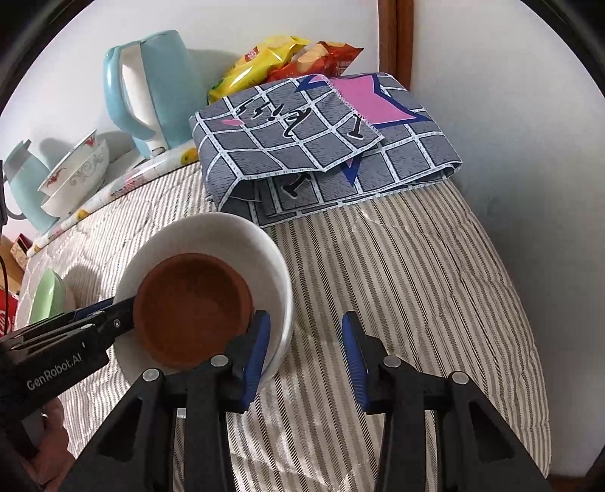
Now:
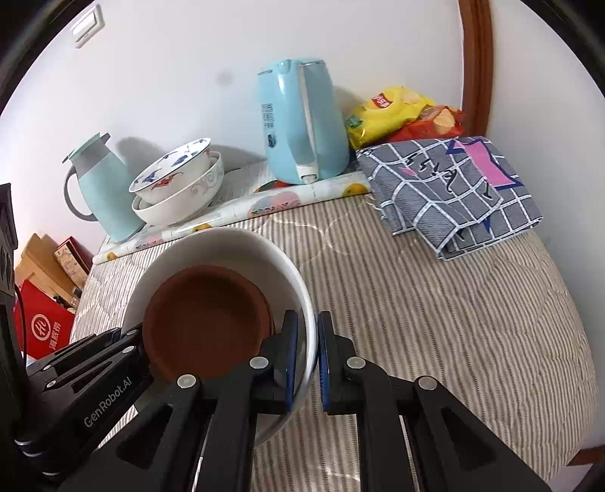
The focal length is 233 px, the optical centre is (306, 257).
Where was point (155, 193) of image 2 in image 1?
[51, 189]
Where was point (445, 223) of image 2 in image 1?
[228, 175]
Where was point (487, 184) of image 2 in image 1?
[358, 120]
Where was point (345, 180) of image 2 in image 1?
[183, 147]
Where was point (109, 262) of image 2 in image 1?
[36, 254]
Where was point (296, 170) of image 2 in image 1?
[147, 146]
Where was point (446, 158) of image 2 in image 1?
[295, 96]
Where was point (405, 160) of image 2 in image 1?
[236, 110]
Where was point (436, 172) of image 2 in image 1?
[275, 116]
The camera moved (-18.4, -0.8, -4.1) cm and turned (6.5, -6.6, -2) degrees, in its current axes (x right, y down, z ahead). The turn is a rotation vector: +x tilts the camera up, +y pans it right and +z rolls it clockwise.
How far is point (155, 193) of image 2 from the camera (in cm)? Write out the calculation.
Match in image 1: (51, 189)
Lens distortion: too large to triangulate
Depth by eye ≈ 30.6 cm
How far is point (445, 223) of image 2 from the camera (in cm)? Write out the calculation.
Match in image 1: (228, 175)
Lens distortion: too large to triangulate
Depth by eye ≈ 21.2 cm
